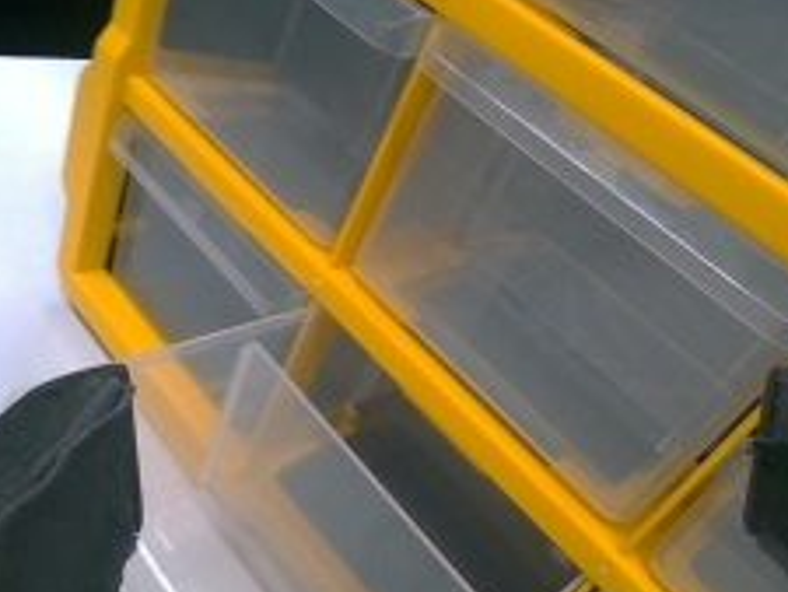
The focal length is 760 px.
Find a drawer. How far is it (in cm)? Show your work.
Position in the image: (611, 313)
Edges: (402, 168), (729, 416)
Apparent size = √((729 - 402)² + (416 - 168)²) = 410 px
Real size ≈ 11.0 cm
Depth = focal length · real size / apparent size = 760 · 11.0 / 410 = 20.4 cm
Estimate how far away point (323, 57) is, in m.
0.231
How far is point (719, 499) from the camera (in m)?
0.181
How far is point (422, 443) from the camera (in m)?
0.240
